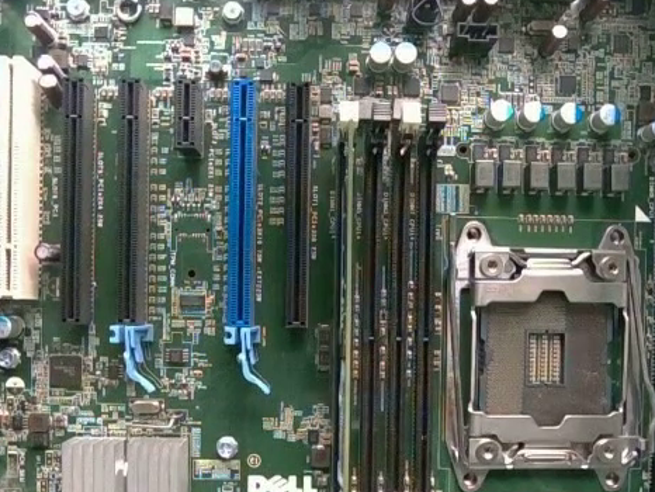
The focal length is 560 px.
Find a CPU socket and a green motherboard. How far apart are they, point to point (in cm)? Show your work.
CPU socket: at (546, 369), depth ~ 21.2 cm
Green motherboard: at (308, 225), depth ~ 21.0 cm
Offset across the image ~ 10.6 cm
Depth offset = 21.2 - 21.0 = 0.2 cm
Straight-line distance = sqrt(offset across the image**2 + depth offset**2) = sqrt(10.6**2 + 0.2**2) = 10.6 cm
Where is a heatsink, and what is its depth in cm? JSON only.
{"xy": [124, 484], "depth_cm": 20.2}
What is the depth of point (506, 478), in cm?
21.4
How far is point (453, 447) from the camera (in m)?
0.211
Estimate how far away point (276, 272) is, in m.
0.211
